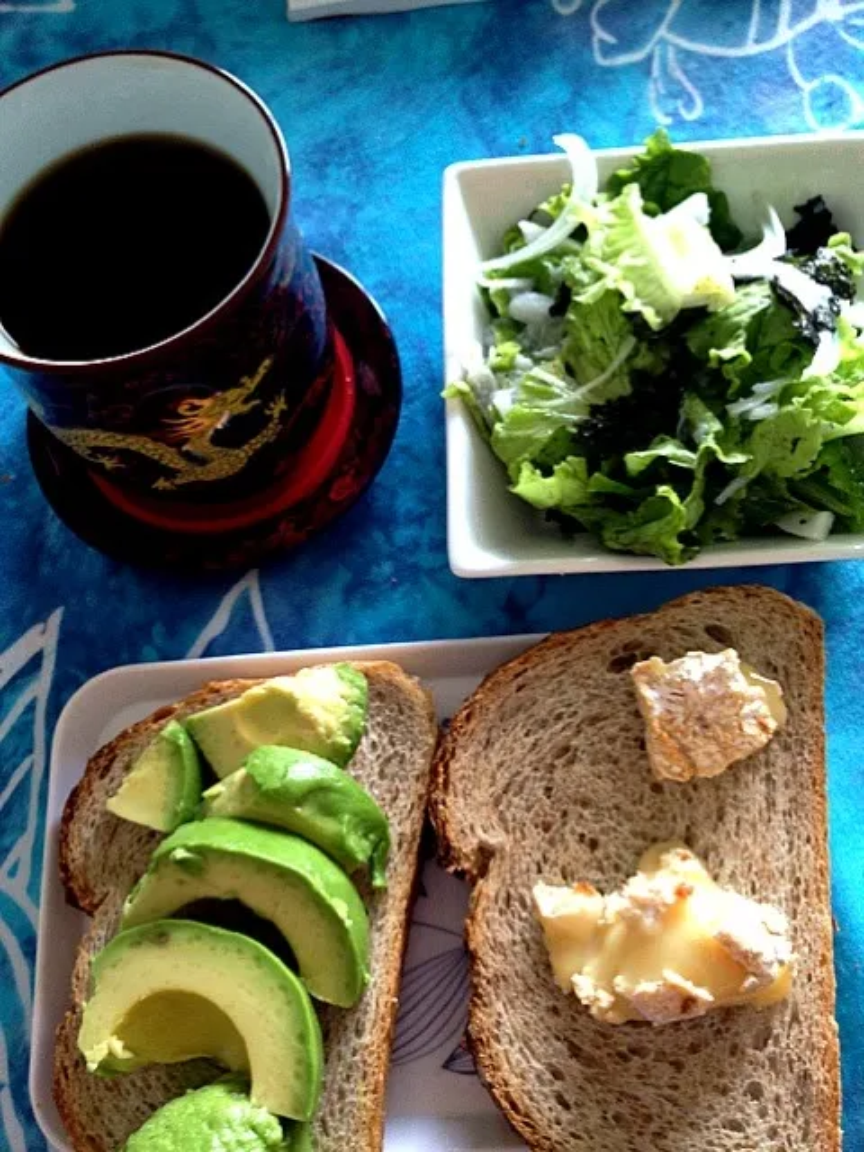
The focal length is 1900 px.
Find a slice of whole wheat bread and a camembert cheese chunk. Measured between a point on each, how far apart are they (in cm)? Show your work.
Slice of whole wheat bread: pixel (594, 830), depth ≈ 44.9 cm
Camembert cheese chunk: pixel (665, 944), depth ≈ 41.8 cm
Gap in the image plane ≈ 2.5 cm
Depth gap = 44.9 − 41.8 = 3.1 cm
Distance = √(gap in the image plane² + depth gap²) = √(2.5² + 3.1²) = 4.0 cm
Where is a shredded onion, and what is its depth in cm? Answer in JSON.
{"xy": [569, 211], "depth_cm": 46.2}
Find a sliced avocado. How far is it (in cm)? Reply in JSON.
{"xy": [269, 893], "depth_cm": 41.4}
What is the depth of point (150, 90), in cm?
41.5
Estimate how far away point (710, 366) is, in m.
0.442
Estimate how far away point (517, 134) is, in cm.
51.3
